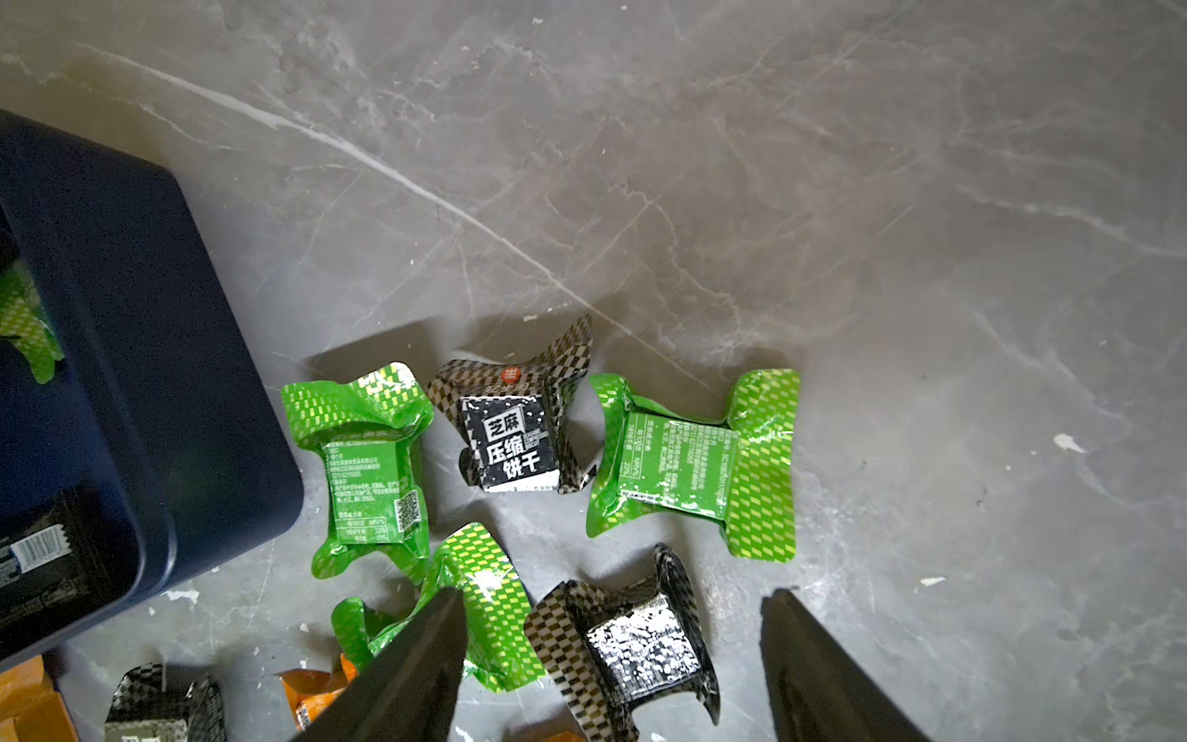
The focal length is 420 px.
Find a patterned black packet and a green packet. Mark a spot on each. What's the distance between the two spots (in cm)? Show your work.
Patterned black packet: at (620, 647), depth ≈ 16.5 cm
Green packet: at (702, 467), depth ≈ 15.7 cm
Difference in the image plane ≈ 7.5 cm
Depth difference = 16.5 - 15.7 = 0.8 cm
Straight-line distance = sqrt(difference in the image plane^2 + depth difference^2) = sqrt(7.5^2 + 0.8^2) = 7.5 cm
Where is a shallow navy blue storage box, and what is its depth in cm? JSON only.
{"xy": [150, 423], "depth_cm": 15.1}
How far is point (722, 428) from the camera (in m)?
0.154
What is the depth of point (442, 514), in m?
0.193
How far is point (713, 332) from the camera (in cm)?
17.1
